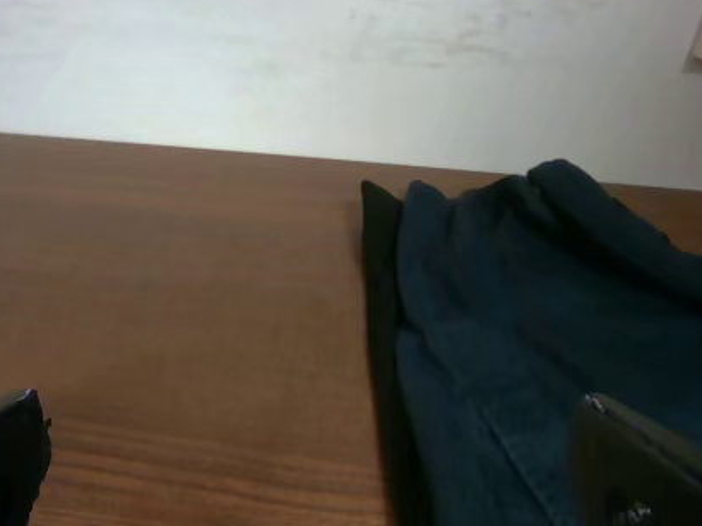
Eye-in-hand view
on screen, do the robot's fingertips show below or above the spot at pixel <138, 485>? above
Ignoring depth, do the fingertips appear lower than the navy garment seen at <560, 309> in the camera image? yes
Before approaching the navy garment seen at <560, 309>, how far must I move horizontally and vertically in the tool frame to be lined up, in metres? 0.175 m right, then 0.148 m down
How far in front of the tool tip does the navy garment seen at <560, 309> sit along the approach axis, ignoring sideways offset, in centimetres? 25.3 cm
